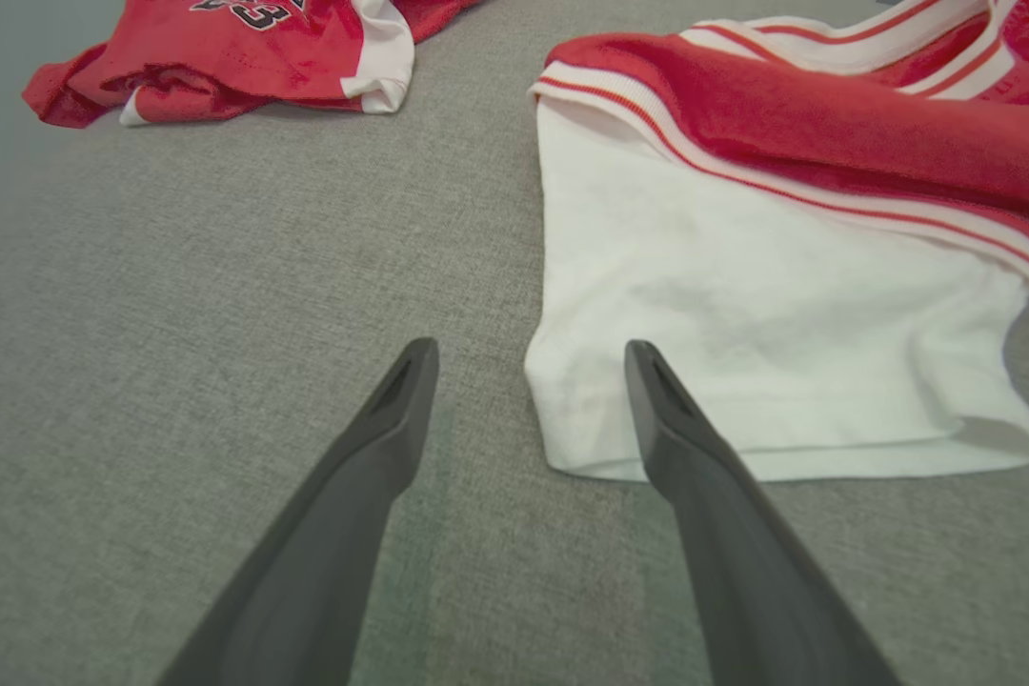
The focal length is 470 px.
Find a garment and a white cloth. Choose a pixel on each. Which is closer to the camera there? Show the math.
Garment: pixel (819, 182), depth: about 14.3 cm
White cloth: pixel (828, 322), depth: about 11.9 cm
Compare the depths: 11.9 < 14.3
Closer: white cloth
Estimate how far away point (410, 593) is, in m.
0.103
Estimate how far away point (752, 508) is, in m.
0.065
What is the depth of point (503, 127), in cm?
18.5
